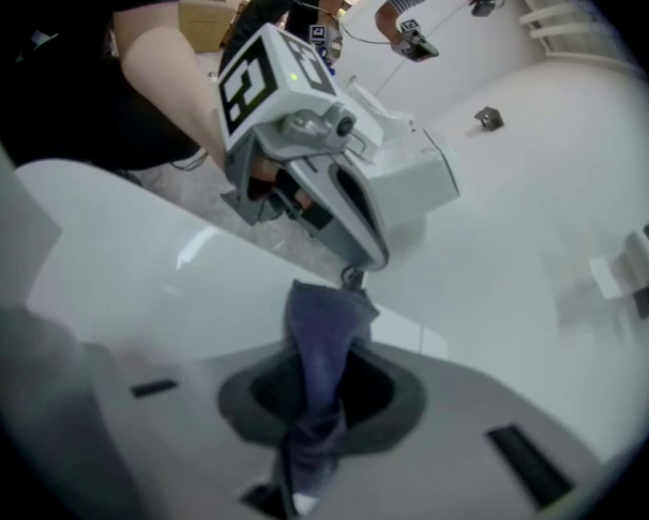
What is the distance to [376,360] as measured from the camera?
7.2 cm

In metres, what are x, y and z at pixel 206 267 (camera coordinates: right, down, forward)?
(-0.069, 0.004, 0.081)

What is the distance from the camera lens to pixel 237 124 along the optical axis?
0.078 meters

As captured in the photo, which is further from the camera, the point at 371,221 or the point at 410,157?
the point at 410,157

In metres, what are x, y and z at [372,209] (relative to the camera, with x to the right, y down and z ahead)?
(0.042, -0.044, 0.136)

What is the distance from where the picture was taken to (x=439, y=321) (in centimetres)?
43.6

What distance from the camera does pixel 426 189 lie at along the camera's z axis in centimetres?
43.5

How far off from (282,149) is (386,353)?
13.2 cm

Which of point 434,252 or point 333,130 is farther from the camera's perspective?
point 434,252

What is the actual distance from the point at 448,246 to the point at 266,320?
2.248 feet

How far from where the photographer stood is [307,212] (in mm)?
112

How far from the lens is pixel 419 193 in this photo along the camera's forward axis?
1.486 feet

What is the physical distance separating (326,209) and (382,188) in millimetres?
461

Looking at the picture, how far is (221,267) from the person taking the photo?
0.087m

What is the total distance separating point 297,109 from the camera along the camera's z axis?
0.274 ft

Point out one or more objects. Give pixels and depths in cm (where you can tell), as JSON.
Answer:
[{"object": "cloth", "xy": [323, 332]}, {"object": "lid", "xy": [170, 277], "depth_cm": 6.8}]

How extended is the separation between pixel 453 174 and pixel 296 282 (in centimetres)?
56.1

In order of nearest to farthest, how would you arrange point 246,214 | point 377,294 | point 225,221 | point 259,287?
point 259,287
point 246,214
point 225,221
point 377,294
